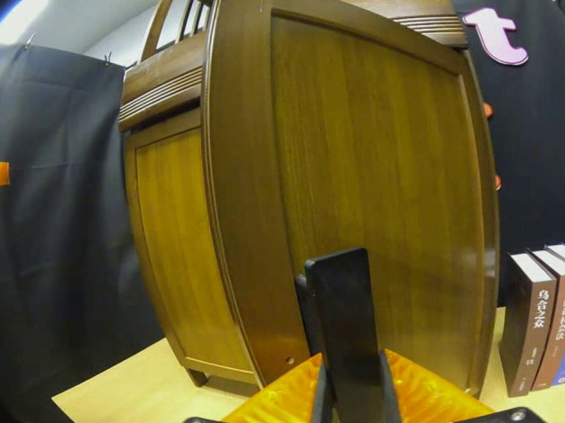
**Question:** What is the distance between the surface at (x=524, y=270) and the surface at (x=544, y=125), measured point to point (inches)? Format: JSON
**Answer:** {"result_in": 16.1}

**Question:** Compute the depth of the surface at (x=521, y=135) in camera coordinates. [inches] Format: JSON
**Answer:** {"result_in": 13.7}

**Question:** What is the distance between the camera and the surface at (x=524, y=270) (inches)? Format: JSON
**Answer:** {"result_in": 5.2}

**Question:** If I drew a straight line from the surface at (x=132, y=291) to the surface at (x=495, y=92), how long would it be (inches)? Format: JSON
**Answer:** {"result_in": 38.7}

